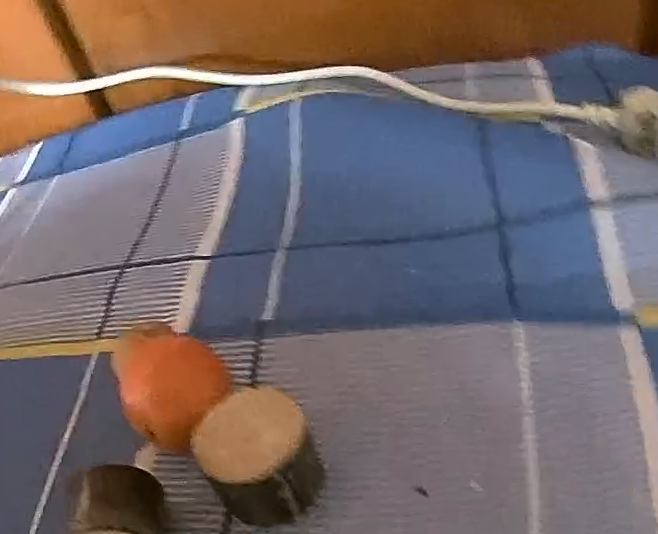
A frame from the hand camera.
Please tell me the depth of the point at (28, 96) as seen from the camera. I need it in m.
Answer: Close to 0.415 m.
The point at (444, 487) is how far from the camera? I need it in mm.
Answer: About 165 mm.
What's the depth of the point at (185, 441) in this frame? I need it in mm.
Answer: It's about 178 mm away.
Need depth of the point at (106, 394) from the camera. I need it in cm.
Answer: About 22.2 cm from the camera.
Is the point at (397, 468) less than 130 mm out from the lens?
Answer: no
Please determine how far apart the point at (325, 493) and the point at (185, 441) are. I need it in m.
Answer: It comes to 0.046 m.
